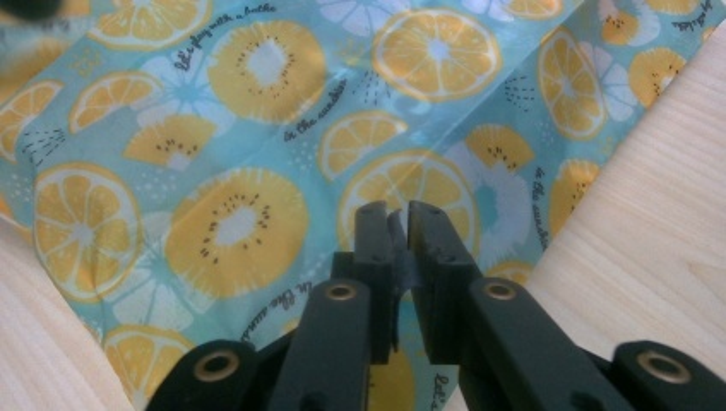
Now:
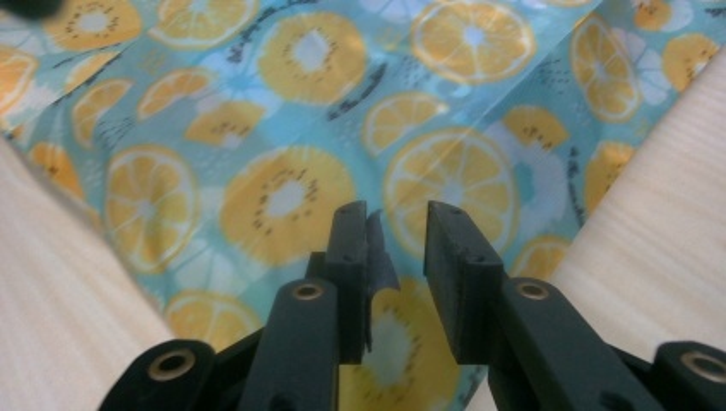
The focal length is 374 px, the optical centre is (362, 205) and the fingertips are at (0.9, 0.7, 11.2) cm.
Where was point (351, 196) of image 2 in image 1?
[305, 222]
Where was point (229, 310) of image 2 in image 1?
[172, 346]
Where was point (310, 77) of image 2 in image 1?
[266, 92]
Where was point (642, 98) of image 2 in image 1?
[608, 114]
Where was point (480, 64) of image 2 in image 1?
[443, 80]
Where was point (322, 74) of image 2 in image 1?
[279, 89]
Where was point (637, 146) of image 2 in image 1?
[603, 164]
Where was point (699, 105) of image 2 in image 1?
[666, 119]
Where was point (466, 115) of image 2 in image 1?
[427, 136]
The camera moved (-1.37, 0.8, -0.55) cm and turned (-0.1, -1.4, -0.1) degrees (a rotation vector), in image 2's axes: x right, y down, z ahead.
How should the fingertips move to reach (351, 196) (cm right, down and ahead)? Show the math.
Same point in image 1: (305, 222)
Lens distortion: small
Corrected for the turn = (305, 222) rotated by (0.1, 1.4, 0.1) degrees = (314, 221)
Parallax in x = 314 - 351 = -37 px
Pixels from centre = 314 - 362 = -48 px
Depth = (focal length * move right - pixels from centre * move ahead) / parallax = (374 * (-1.37) - (-48) * (-0.55)) / (-37) = (-512.38 - 26.4) / (-37) = -538.78 / (-37) = 14.6 cm
Right of the camera = (x - centre x) * depth / focal length = (351 - 362) * 14.6 / 374 = -0.4 cm
Down from the camera = (y - centre y) * depth / focal length = (196 - 205) * 14.6 / 374 = -0.4 cm
From the fingertips = (right, down, depth) - fingertips = (-0.4, -0.4, 14.6) - (0.9, 0.7, 11.2) = (-1.3, -1.1, 3.4) cm
Is that point where the fingertips would close? no
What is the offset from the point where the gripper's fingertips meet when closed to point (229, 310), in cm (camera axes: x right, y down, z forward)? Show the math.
Same point in image 1: (172, 346)
Lens distortion: small
Corrected for the turn = (172, 346) rotated by (0.1, 1.4, 0.1) degrees = (183, 343)
Parallax in x = 183 - 229 = -46 px
Pixels from centre = 183 - 362 = -179 px
Depth = (focal length * move right - pixels from centre * move ahead) / parallax = (374 * (-1.37) - (-179) * (-0.55)) / (-46) = (-512.38 - 98.45) / (-46) = -610.83 / (-46) = 13.3 cm
Right of the camera = (x - centre x) * depth / focal length = (229 - 362) * 13.3 / 374 = -4.7 cm
Down from the camera = (y - centre y) * depth / focal length = (310 - 205) * 13.3 / 374 = 3.7 cm
From the fingertips = (right, down, depth) - fingertips = (-4.7, 3.7, 13.3) - (0.9, 0.7, 11.2) = (-5.6, 3.0, 2.1) cm
Is that point where the fingertips would close? no
